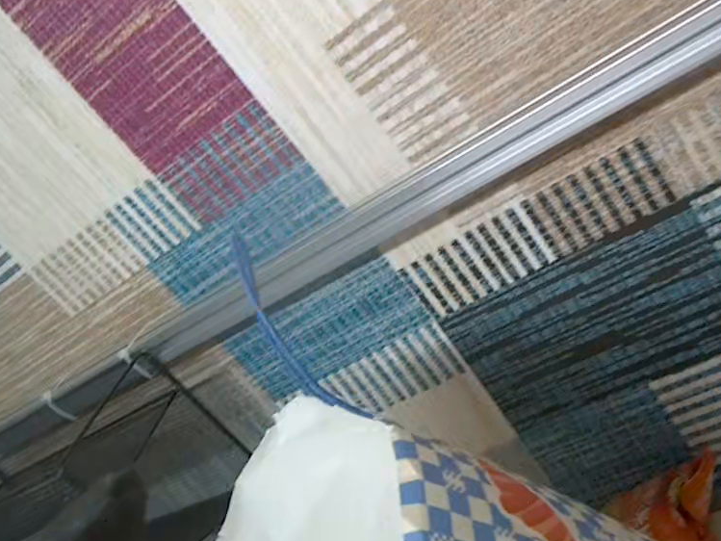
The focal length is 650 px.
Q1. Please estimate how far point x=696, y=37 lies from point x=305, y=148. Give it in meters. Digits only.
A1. 0.322

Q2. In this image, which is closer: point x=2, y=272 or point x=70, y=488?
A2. point x=70, y=488

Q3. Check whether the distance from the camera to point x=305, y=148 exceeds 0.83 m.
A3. No.

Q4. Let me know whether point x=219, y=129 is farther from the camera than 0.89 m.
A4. No.

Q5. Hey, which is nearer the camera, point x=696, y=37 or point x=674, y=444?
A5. point x=696, y=37

